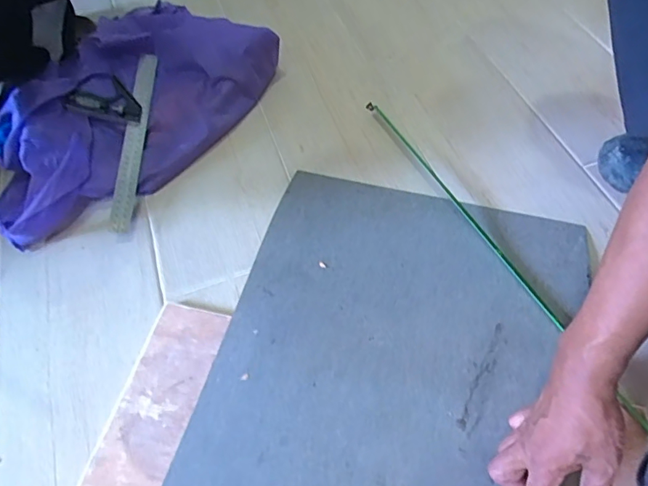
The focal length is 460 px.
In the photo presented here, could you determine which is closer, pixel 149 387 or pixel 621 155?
pixel 149 387

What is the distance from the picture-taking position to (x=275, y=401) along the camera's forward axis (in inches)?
19.06

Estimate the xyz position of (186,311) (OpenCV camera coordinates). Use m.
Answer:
(-0.162, 0.081, 0.550)

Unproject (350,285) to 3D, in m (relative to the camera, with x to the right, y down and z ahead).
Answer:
(0.032, 0.051, 0.546)

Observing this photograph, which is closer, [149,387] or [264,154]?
[149,387]

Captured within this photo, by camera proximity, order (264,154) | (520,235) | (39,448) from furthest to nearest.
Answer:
(264,154)
(520,235)
(39,448)

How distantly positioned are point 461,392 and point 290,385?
0.598ft

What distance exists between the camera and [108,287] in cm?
58.1

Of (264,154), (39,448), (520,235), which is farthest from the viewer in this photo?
(264,154)

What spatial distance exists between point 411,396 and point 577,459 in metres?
0.162

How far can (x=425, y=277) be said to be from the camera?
21.65 inches

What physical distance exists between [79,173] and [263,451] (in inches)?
16.31

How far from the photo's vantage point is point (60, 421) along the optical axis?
0.511 metres

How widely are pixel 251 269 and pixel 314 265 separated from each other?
7.9 centimetres

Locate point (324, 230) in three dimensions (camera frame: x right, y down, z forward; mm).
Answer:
(2, -17, 592)

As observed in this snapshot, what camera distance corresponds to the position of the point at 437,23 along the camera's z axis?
0.830 m

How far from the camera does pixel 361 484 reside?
0.445m

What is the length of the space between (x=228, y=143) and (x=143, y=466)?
1.419ft

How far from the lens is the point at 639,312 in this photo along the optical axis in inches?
13.14

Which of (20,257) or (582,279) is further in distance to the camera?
(20,257)

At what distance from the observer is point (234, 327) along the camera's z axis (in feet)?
1.747

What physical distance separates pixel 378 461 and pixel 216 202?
390mm

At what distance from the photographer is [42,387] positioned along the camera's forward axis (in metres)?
0.532
